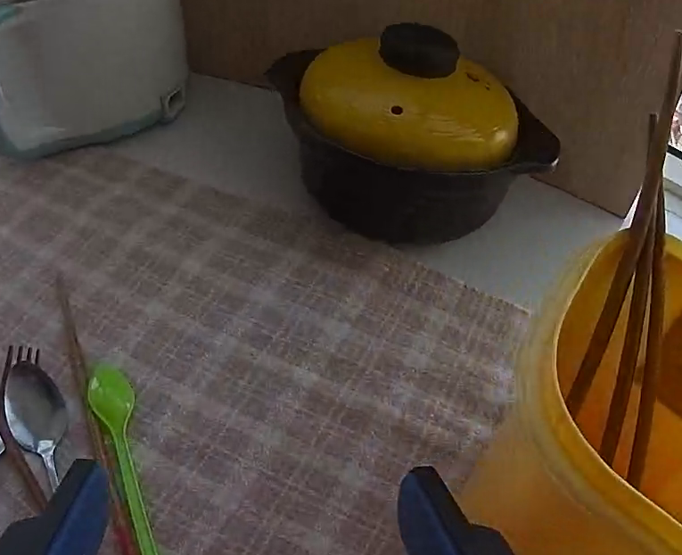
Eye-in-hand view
true distance the spot at pixel (x=336, y=77) to the spot at pixel (x=31, y=421): 27 centimeters.
true distance the spot at pixel (x=629, y=492) to the spot at pixel (x=220, y=96): 46 centimeters.
true distance the spot at pixel (x=677, y=409) to the spot at pixel (x=629, y=7): 27 centimeters.
range to the spot at pixel (x=450, y=88): 32 centimeters.
range to the spot at pixel (x=629, y=7): 32 centimeters.
greater camera distance (the spot at pixel (x=336, y=77), the spot at pixel (x=220, y=96)): The spot at pixel (x=220, y=96).
the spot at pixel (x=677, y=409) camera depth: 21 centimeters.
the spot at pixel (x=31, y=421) z-depth: 24 centimeters.
